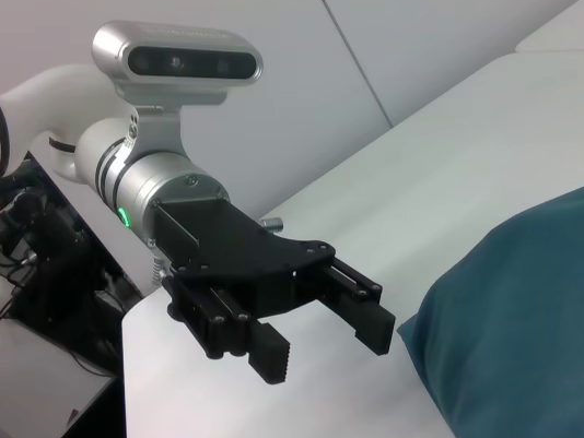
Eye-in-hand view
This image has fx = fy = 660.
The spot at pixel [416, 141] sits 0.757m from the camera.
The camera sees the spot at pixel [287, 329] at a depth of 0.559m.
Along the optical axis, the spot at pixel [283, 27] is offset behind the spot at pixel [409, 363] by 0.399m.
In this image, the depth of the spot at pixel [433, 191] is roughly 0.616m.
